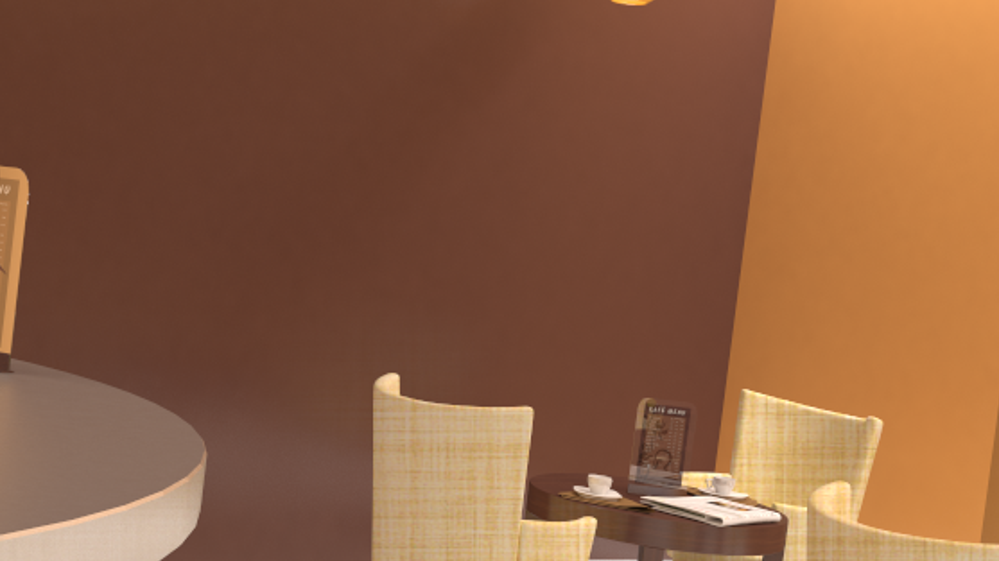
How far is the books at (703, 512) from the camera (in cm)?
522.1
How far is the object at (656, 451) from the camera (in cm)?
549.0
